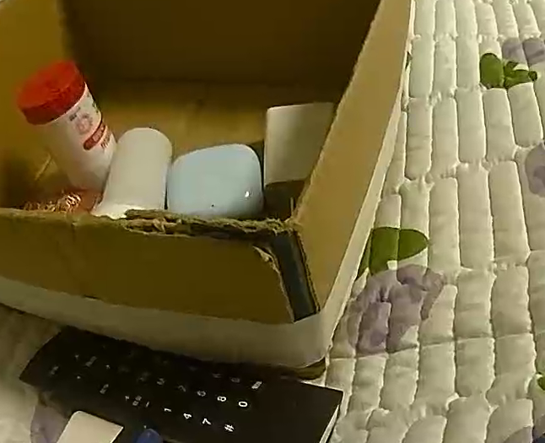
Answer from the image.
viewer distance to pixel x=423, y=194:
24.0cm.
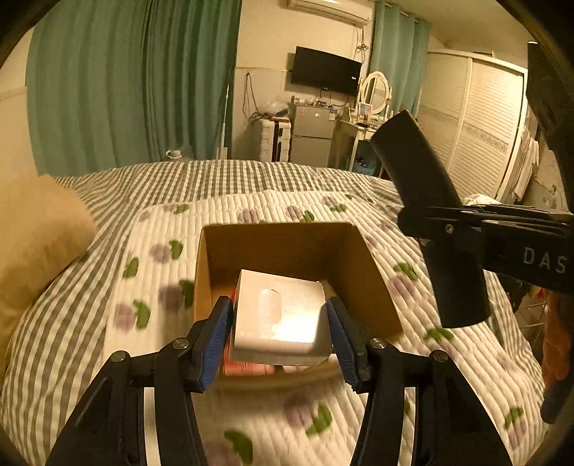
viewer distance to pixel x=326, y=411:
21.8cm.
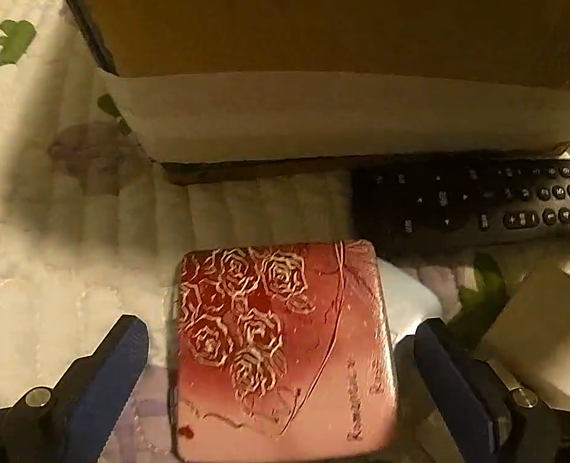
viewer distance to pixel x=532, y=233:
13.3cm.
